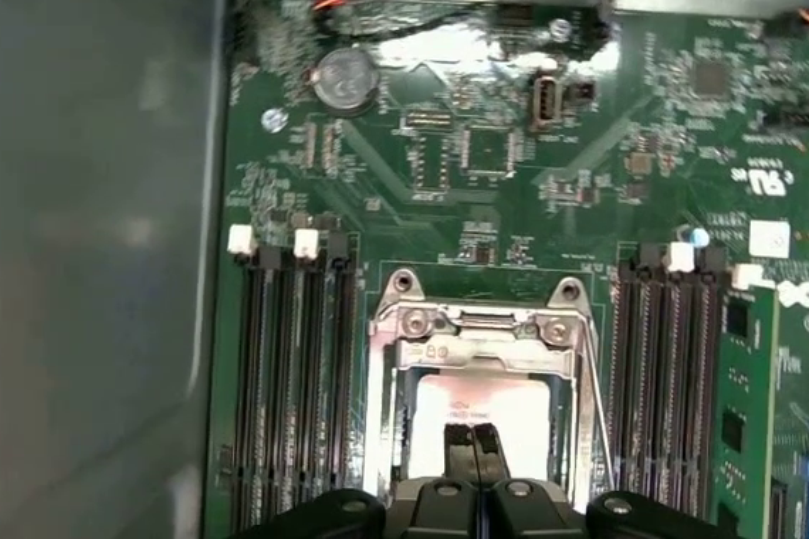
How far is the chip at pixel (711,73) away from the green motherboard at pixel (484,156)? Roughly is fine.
0.08 metres or so.

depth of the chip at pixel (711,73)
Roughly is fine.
Somewhere near 0.19 metres.

